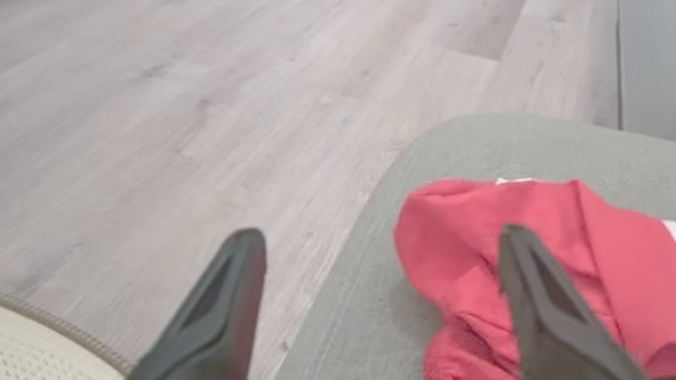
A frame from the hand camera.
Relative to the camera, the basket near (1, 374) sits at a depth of 64.1 cm.
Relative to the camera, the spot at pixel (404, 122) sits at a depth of 113.9 cm.
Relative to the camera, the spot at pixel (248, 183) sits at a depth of 98.1 cm.
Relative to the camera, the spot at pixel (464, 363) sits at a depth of 25.1 cm.
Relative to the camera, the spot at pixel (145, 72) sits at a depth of 126.2 cm.
